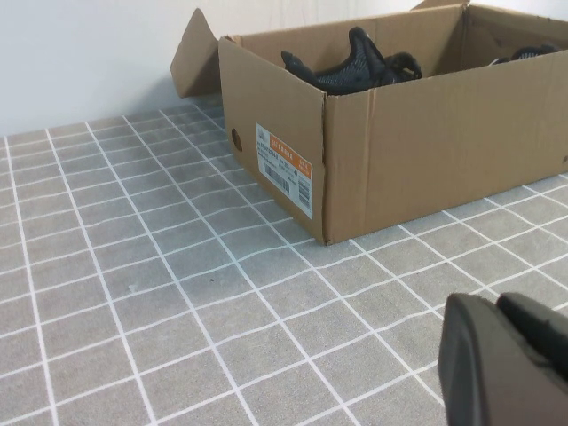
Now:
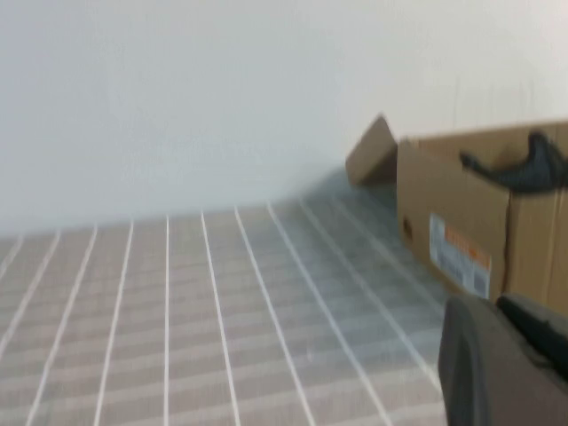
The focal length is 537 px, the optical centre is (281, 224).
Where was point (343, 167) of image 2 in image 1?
[169, 76]
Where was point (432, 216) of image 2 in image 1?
[257, 124]
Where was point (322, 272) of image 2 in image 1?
[148, 196]
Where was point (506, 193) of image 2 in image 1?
[321, 95]
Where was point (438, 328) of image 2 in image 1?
[269, 244]
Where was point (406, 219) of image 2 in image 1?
[234, 130]
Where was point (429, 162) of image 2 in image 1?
[249, 66]
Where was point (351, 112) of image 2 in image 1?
[168, 10]
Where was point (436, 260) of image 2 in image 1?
[264, 172]
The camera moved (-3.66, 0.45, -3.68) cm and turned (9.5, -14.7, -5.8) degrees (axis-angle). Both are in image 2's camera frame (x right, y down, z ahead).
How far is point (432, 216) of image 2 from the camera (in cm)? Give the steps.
In image 1: (257, 124)
Lens distortion: small
Without the rotation = (257, 124) rotated by (-9.5, 14.7, 5.8) degrees = (402, 218)
Shift in x = 402 − 432 = -30 px
Pixels from centre = 402 − 281 = 121 px
Depth = (focal length × move right − pixels from centre × move ahead) ÷ shift = (537 × (-3.66) − 121 × (-3.68)) ÷ (-30) = (-1965.42 − (-445.28)) ÷ (-30) = -1520.14 ÷ (-30) = 50.7 cm
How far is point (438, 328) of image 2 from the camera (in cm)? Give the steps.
In image 1: (269, 244)
Lens distortion: small
Without the rotation = (269, 244) rotated by (-9.5, 14.7, 5.8) degrees = (404, 343)
Shift in x = 404 − 438 = -34 px
Pixels from centre = 404 − 281 = 123 px
Depth = (focal length × move right − pixels from centre × move ahead) ÷ shift = (537 × (-3.66) − 123 × (-3.68)) ÷ (-34) = (-1965.42 − (-452.64)) ÷ (-34) = -1512.78 ÷ (-34) = 44.5 cm
